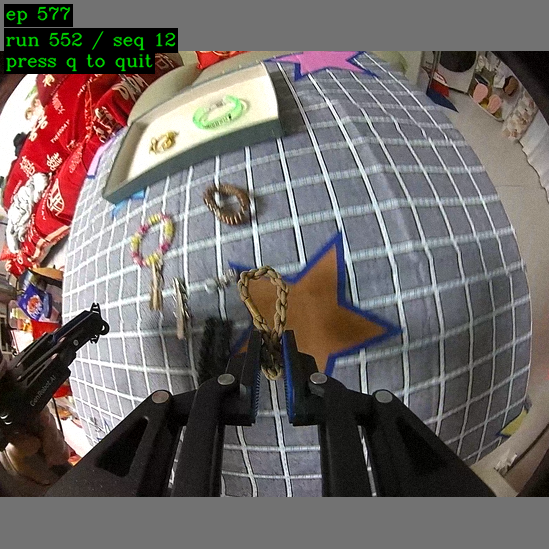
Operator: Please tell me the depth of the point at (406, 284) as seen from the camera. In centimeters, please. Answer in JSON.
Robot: {"answer_cm": 16.0}
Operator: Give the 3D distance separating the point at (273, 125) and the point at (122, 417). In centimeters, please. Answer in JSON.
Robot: {"answer_cm": 43.1}
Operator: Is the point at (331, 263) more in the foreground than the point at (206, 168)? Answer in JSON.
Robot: {"answer": true}
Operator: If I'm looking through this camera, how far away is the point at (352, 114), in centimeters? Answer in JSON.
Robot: {"answer_cm": 20.6}
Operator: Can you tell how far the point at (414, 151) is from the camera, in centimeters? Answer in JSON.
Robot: {"answer_cm": 18.1}
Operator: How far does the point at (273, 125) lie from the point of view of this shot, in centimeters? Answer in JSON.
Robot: {"answer_cm": 19.6}
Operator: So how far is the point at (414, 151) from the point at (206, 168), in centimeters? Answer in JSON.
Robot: {"answer_cm": 25.4}
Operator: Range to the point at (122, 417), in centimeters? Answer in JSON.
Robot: {"answer_cm": 19.8}
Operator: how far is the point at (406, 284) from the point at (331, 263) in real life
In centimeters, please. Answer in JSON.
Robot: {"answer_cm": 6.9}
